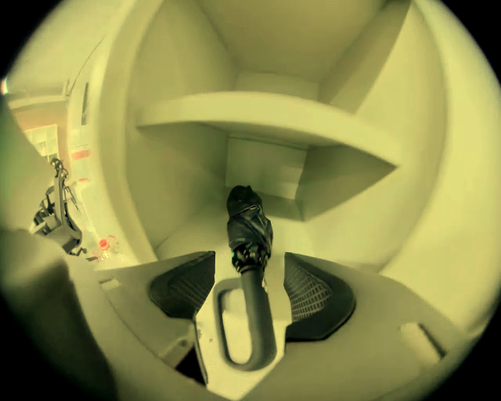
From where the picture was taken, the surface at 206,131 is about 25.2 cm away.
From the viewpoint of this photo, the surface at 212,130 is 27.2 cm away.
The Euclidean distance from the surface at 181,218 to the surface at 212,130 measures 22.7 cm.
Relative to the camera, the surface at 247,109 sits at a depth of 6.8 cm.
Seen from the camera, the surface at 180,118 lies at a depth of 7.3 cm.
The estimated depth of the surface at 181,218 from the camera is 22.7 cm.
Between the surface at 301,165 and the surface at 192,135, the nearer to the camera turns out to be the surface at 192,135.
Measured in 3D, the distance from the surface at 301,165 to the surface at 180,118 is 39.7 cm.
